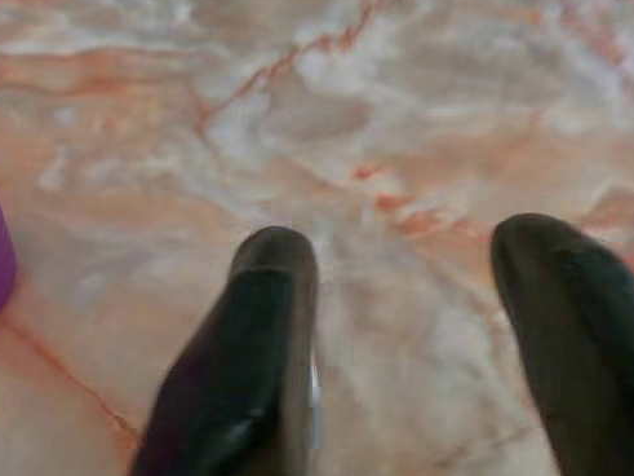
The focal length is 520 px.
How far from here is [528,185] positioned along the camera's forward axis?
280mm

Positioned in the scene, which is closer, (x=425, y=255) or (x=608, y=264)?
(x=608, y=264)

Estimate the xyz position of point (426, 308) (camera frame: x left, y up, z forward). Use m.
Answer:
(-0.047, -0.030, 0.217)

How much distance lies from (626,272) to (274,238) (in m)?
0.059

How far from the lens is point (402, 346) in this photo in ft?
0.670

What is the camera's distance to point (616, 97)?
358mm

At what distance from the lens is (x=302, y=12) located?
0.384 m

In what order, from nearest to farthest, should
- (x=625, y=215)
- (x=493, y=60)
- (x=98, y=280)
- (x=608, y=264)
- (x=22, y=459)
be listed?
(x=608, y=264) < (x=22, y=459) < (x=98, y=280) < (x=625, y=215) < (x=493, y=60)

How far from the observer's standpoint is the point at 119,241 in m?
0.224

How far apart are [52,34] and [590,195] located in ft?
1.078

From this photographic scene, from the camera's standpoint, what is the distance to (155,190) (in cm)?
24.6

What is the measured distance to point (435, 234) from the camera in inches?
9.72

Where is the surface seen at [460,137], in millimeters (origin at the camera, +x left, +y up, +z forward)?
(-85, 59, 303)

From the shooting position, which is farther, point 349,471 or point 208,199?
point 208,199

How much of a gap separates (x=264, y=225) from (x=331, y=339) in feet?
0.213

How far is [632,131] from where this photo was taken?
330 mm

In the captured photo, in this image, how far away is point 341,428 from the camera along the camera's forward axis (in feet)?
0.587

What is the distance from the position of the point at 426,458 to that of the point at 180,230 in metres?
0.138

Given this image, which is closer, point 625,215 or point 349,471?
point 349,471

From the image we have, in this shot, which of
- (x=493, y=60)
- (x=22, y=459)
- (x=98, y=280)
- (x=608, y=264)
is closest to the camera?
(x=608, y=264)

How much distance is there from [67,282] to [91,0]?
235 millimetres

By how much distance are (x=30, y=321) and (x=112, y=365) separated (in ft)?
0.120

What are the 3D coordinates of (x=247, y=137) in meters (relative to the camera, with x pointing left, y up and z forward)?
(0.037, 0.053, 0.279)
